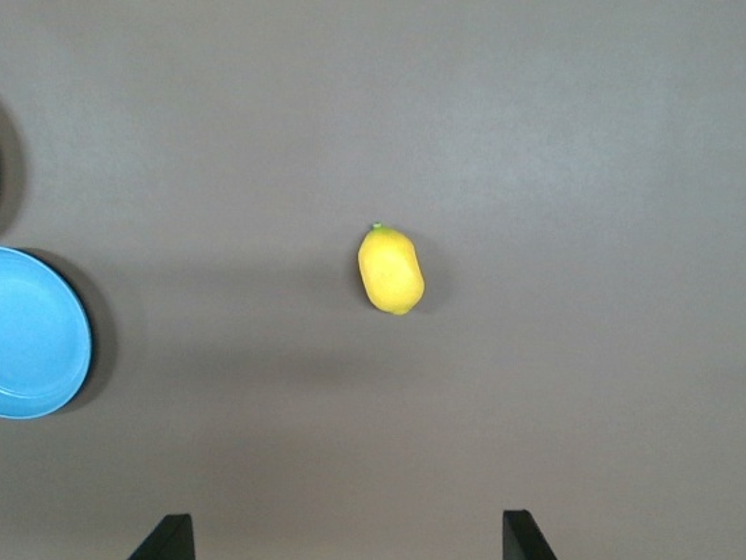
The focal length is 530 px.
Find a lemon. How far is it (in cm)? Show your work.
Pixel: (391, 274)
Edges: (376, 222), (402, 314)
Apparent size = sqrt((402 - 376)^2 + (314 - 222)^2) = 96 px
Real size: about 9.4 cm
Distance from the camera = focal length * real size / apparent size = 530 * 9.4 / 96 = 51.9 cm
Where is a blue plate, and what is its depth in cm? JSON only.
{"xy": [18, 324], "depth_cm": 58.7}
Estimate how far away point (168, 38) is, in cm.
51.7
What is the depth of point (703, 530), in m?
0.593
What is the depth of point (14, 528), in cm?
66.3
